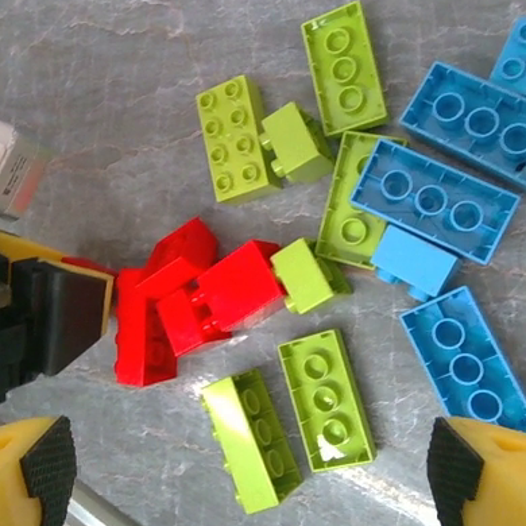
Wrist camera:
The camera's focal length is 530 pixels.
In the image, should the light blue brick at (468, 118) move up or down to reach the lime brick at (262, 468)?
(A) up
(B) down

B

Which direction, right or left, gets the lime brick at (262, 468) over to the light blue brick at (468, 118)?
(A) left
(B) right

B

